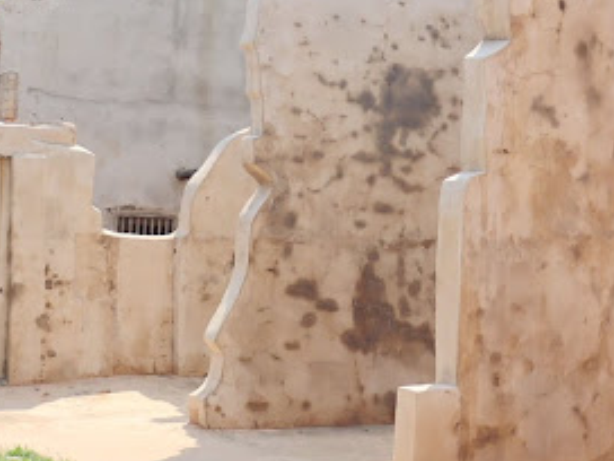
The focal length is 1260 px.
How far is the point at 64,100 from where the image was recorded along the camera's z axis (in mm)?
15831

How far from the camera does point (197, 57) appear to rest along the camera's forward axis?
16724 mm

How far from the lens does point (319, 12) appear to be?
9504 millimetres

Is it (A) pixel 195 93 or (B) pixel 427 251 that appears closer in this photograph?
(B) pixel 427 251

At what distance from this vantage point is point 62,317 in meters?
12.4

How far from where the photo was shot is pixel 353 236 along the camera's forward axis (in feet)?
31.4

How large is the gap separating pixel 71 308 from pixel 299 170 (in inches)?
154

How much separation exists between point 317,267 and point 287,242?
0.98 feet

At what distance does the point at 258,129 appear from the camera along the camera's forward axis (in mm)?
9368

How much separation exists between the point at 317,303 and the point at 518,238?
2842 millimetres

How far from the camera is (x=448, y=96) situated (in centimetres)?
987

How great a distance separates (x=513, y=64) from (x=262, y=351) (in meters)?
3.39

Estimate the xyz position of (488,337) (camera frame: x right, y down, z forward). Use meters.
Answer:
(0.99, 0.58, 6.80)

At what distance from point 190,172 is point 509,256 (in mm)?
10005

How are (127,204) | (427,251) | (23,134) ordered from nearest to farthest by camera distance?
(427,251)
(23,134)
(127,204)

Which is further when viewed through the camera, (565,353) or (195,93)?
(195,93)

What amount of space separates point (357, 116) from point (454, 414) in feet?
11.4

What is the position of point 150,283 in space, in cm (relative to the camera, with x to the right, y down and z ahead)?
(-155, 52, 1264)

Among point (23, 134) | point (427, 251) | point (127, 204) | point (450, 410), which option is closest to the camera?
point (450, 410)

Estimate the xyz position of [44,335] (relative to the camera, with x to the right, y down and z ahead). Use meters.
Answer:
(-2.51, 1.00, 12.27)

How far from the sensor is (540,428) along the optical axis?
696 centimetres

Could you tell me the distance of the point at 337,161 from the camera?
9529 millimetres

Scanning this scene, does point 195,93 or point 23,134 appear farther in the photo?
point 195,93
